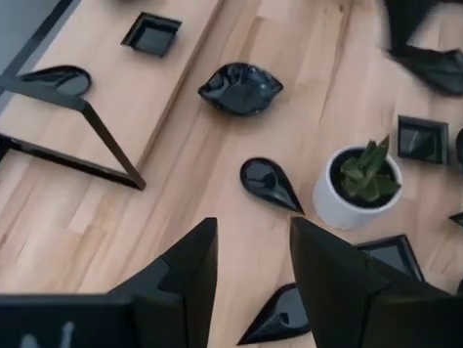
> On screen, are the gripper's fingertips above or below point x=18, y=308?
above
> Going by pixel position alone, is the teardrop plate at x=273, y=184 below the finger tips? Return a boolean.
false
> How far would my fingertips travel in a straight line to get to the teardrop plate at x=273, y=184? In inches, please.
about 10.7 in
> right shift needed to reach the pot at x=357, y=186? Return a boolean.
true
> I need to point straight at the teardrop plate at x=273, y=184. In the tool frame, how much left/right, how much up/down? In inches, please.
1.7 in right / 3.1 in down
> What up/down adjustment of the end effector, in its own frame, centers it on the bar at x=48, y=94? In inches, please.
1.4 in up
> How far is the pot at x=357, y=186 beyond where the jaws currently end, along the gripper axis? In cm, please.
about 18.8 cm
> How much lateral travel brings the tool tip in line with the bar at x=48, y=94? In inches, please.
5.6 in left
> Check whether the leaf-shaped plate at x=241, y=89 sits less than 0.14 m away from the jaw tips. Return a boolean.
false
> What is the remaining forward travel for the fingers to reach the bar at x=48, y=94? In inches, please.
about 5.7 in
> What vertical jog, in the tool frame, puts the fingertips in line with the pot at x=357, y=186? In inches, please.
2.2 in down
